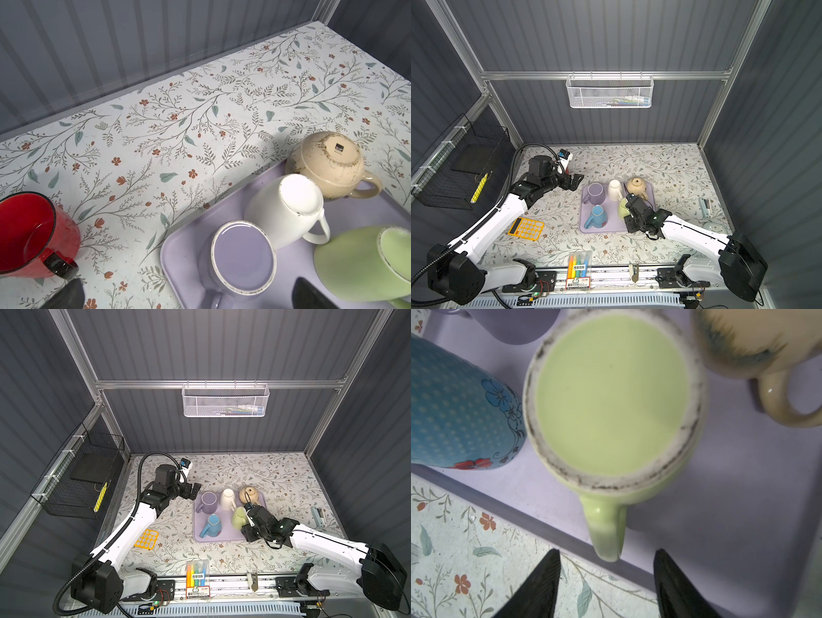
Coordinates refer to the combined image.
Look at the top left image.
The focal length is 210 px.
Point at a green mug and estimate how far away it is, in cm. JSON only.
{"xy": [367, 267], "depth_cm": 23.6}
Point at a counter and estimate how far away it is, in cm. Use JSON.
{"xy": [179, 128], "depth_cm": 42.9}
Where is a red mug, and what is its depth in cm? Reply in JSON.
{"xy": [17, 235], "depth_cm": 29.1}
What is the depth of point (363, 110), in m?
0.472
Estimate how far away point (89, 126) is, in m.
0.422
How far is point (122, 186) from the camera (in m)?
0.365
